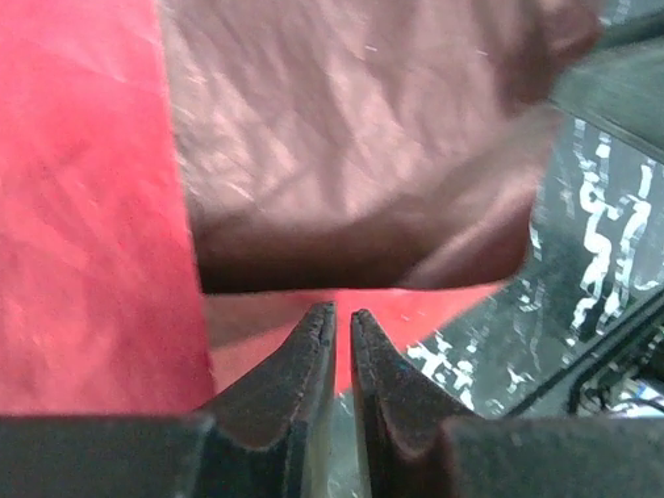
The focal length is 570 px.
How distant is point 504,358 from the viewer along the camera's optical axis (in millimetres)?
351

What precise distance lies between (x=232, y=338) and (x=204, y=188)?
0.04 m

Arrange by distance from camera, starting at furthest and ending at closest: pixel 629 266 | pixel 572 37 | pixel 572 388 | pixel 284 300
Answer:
pixel 572 388
pixel 629 266
pixel 572 37
pixel 284 300

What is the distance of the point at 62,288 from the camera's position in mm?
131

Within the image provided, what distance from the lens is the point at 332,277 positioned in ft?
0.63

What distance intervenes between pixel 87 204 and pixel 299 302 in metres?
0.07

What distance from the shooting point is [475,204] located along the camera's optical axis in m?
0.21

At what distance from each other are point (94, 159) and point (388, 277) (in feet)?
0.36

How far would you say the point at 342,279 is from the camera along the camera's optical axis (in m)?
0.19

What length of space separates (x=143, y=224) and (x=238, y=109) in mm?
44

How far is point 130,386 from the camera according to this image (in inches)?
5.67

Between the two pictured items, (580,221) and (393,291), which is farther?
(580,221)

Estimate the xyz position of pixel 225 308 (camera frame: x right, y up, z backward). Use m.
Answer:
(-0.031, -0.017, -0.166)

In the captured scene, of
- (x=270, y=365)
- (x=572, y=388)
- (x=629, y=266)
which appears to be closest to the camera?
(x=270, y=365)

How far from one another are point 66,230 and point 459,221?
136 millimetres

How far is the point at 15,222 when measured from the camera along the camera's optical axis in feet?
0.41

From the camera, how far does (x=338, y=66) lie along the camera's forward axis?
16.9 cm

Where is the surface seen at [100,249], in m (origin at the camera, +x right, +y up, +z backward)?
(-0.053, 0.000, -0.131)

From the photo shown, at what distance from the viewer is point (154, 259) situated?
5.39 inches

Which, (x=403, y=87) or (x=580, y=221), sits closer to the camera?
(x=403, y=87)

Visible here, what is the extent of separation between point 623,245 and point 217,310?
312 millimetres

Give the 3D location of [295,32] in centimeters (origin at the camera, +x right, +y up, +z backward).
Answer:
(-1.0, 6.0, -15.6)

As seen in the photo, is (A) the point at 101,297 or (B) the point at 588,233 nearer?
(A) the point at 101,297
